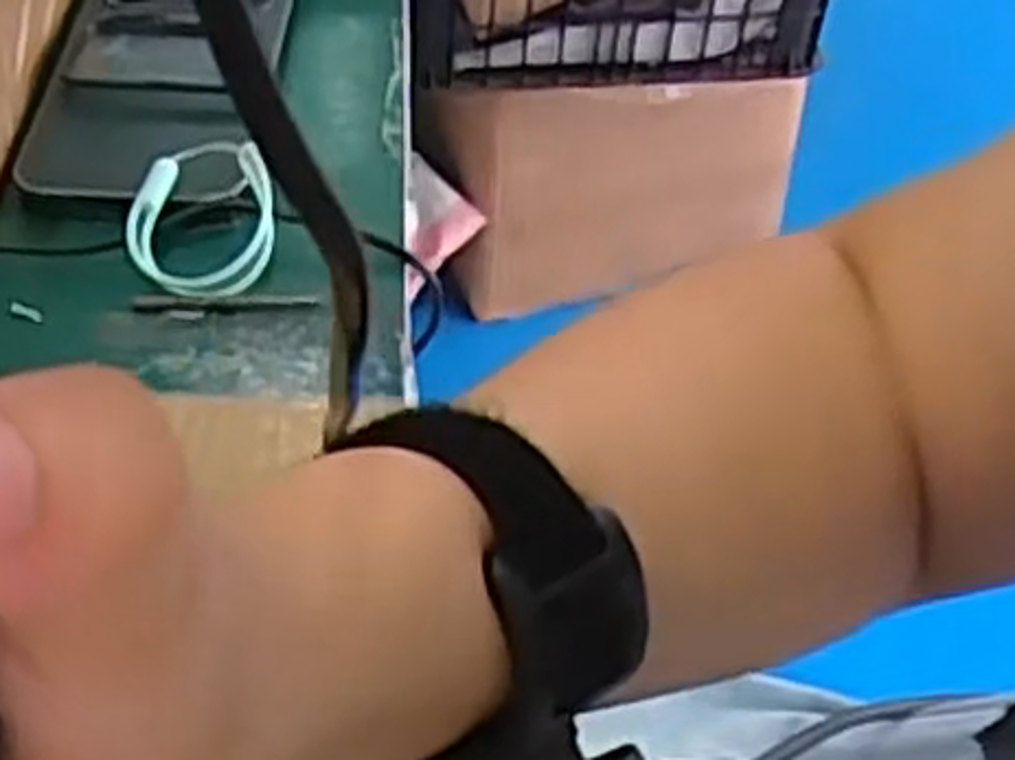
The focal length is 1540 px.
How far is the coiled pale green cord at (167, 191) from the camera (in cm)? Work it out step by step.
Edge pixels: (203, 144), (203, 301)
True size ≈ 5.1 cm
Size in the image = 301 − 144 = 157 px
Distance from the camera = focal length × true size / size in the image = 1540 × 5.1 / 157 = 50.0 cm
